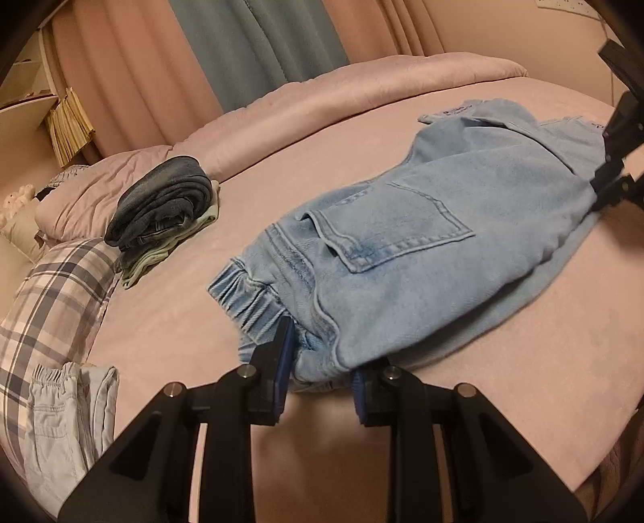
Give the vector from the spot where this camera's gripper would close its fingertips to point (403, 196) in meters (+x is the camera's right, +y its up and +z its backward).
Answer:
(0.054, 0.079, -0.025)

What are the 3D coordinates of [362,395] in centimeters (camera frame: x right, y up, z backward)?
(1.3, -4.4, -7.3)

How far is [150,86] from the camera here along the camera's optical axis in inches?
32.44

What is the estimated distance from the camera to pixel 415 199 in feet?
0.496

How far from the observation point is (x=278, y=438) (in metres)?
0.112

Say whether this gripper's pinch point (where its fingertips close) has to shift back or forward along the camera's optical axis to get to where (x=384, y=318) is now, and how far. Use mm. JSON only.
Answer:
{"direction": "back", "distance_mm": 34}

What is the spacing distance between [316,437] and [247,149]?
1.855 feet

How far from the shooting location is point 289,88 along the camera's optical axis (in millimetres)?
945

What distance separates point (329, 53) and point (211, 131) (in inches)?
32.17

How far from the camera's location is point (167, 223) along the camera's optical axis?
34.6cm

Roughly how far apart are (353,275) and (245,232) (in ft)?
0.723

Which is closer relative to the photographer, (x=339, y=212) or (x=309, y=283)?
(x=309, y=283)

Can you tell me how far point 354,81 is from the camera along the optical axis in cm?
53.3

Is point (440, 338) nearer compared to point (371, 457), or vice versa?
point (371, 457)

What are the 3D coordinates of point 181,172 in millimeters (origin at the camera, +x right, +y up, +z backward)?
(-264, 167, -381)

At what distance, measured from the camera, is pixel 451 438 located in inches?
2.17

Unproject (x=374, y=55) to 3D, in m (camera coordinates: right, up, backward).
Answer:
(0.310, 1.256, -1.084)

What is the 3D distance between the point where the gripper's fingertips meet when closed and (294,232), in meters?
0.057

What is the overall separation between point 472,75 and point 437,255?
82.9 cm

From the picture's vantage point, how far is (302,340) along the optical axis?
0.353ft

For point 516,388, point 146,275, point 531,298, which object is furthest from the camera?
point 146,275

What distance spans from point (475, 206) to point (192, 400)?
182 millimetres

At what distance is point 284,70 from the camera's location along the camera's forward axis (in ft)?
3.317

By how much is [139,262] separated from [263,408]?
1.409 feet

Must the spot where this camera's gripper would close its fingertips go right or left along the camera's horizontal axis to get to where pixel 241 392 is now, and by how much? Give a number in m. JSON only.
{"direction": "left", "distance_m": 0.025}

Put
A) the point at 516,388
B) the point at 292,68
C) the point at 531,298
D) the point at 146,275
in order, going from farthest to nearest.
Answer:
the point at 292,68, the point at 146,275, the point at 531,298, the point at 516,388
